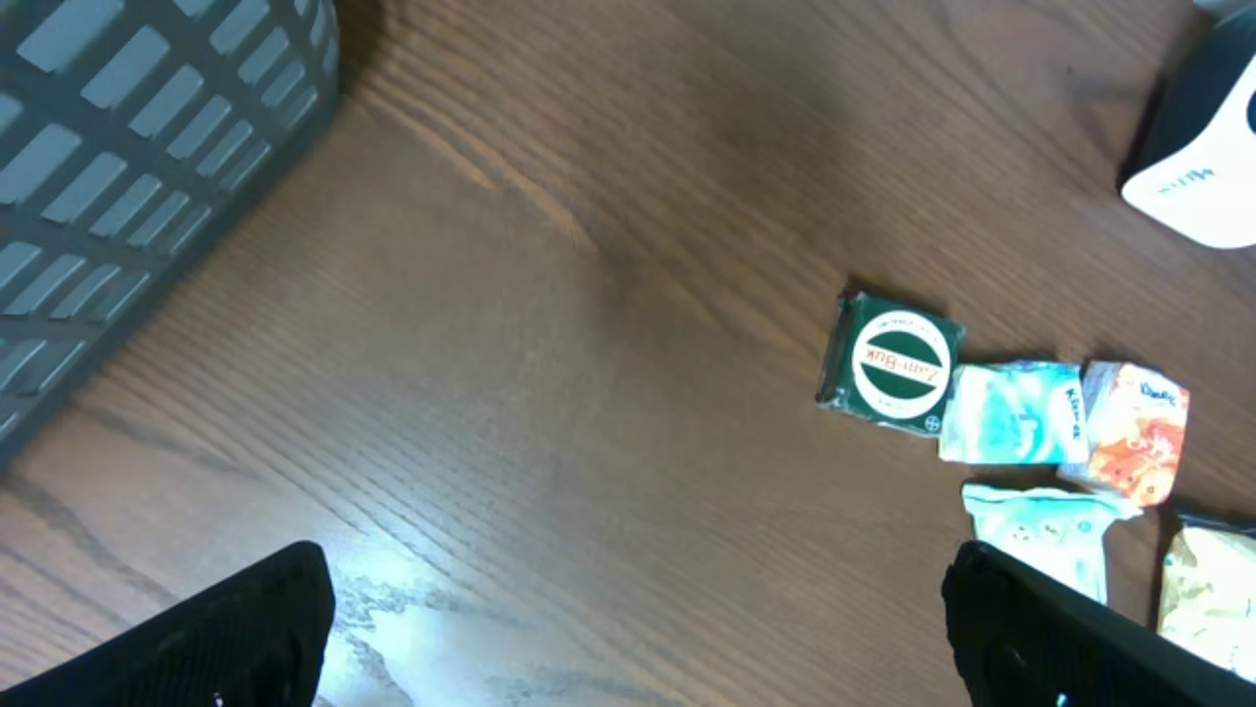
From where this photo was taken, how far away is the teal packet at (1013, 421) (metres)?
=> It's 0.332m away.
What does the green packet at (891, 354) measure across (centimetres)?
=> 6.4cm, roughly.
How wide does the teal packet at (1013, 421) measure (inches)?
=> I'd say 2.1in.
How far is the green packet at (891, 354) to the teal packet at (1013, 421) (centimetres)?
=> approx 7.4cm
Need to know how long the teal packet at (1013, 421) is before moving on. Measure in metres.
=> 0.077m end to end.
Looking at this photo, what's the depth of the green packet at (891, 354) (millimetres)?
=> 330mm from the camera.
